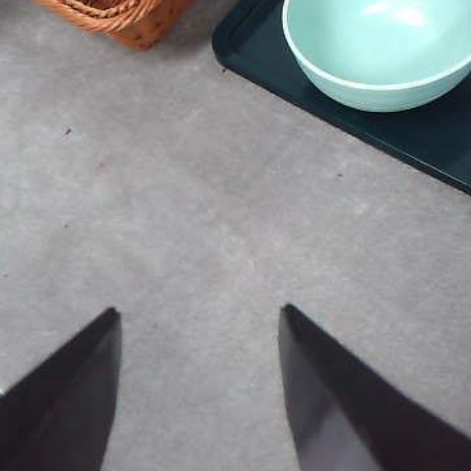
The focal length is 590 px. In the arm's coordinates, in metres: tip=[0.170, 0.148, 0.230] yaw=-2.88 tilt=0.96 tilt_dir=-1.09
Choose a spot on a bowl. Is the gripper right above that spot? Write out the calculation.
Bowl: at (392, 15)
Spot straight below the gripper: (317, 462)
Offset right in the image ≈ 0.078 m
Offset up in the image ≈ 0.265 m
Image right, in the arm's axes = (cos(yaw), sin(yaw)) = (cos(-2.88), sin(-2.88)) = (-0.966, -0.259)
Image up, in the arm's axes = (-sin(yaw), cos(yaw)) = (0.259, -0.966)
Move = offset right * image right + offset up * image up = 0.078 * (-0.966, -0.259) + 0.265 * (0.259, -0.966) = (-0.007, -0.276) m
Goal = tip + move = (0.170, 0.148) + (-0.007, -0.276) = (0.163, -0.128) m
Length of the move = sqrt((-0.007)^2 + (-0.276)^2) = 0.276 m
Lined up (within 0.02 m)? 0.276 >= 0.02, so no
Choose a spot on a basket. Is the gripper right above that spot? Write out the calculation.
Basket: at (136, 11)
Spot straight below the gripper: (317, 462)
Offset right in the image ≈ -0.083 m
Offset up in the image ≈ 0.261 m
Image right, in the arm's axes = (cos(yaw), sin(yaw)) = (cos(-2.88), sin(-2.88)) = (-0.966, -0.259)
Image up, in the arm's axes = (-sin(yaw), cos(yaw)) = (0.259, -0.966)
Move = offset right * image right + offset up * image up = -0.083 * (-0.966, -0.259) + 0.261 * (0.259, -0.966) = (0.148, -0.231) m
Goal = tip + move = (0.170, 0.148) + (0.148, -0.231) = (0.318, -0.083) m
Length of the move = sqrt(0.148^2 + (-0.231)^2) = 0.274 m
Lined up (within 0.02 m)? 0.274 >= 0.02, so no
